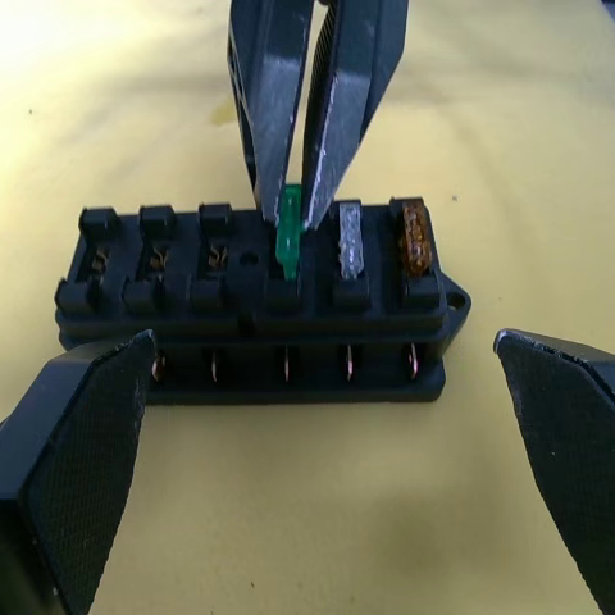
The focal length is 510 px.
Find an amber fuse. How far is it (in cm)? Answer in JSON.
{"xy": [414, 238], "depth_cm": 11.3}
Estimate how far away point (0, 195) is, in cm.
17.7
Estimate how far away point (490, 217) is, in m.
0.156
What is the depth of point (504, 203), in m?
0.159
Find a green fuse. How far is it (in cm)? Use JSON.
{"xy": [288, 236], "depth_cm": 10.6}
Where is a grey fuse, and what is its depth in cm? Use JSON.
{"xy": [351, 238], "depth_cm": 11.3}
